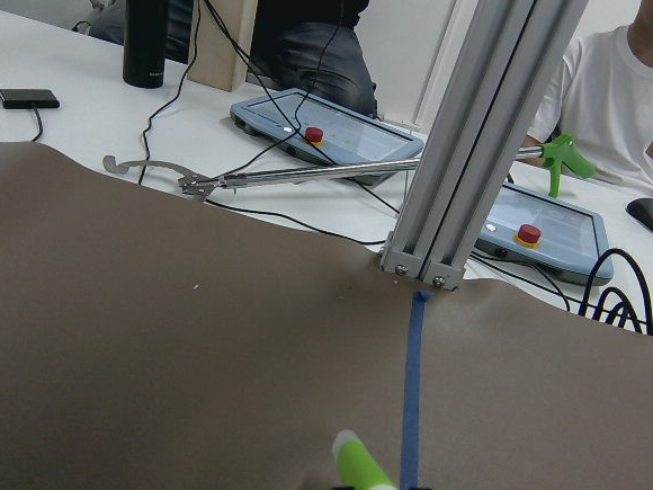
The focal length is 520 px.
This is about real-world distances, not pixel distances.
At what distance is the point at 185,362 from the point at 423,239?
0.670 feet

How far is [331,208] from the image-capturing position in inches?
29.03

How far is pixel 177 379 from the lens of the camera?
30.2 centimetres

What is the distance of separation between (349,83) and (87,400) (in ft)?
3.239

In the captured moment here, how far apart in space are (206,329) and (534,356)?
0.243 m

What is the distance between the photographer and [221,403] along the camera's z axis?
0.294 metres

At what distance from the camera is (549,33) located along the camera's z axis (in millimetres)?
330

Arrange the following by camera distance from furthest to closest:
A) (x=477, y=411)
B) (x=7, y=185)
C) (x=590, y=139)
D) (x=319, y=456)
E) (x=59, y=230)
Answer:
(x=590, y=139)
(x=7, y=185)
(x=59, y=230)
(x=477, y=411)
(x=319, y=456)

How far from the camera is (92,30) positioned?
114.5 centimetres

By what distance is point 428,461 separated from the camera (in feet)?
0.966

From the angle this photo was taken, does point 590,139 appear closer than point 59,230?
No

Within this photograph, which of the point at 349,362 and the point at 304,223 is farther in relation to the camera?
the point at 304,223

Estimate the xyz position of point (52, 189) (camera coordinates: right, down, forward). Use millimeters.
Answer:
(-223, -45, 425)

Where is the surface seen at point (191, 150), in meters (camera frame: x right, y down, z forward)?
(-0.203, -0.143, 0.786)

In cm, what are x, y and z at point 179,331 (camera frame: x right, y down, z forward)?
(-9.3, 5.5, 33.1)

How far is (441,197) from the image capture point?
392mm

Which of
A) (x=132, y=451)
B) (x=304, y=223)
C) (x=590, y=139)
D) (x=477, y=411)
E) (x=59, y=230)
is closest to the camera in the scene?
(x=132, y=451)

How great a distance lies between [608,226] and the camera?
0.913m

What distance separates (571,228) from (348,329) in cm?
57.0

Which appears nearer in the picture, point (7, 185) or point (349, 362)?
point (349, 362)

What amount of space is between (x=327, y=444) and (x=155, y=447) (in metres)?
0.090

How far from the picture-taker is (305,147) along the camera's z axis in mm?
822

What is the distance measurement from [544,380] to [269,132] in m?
0.601
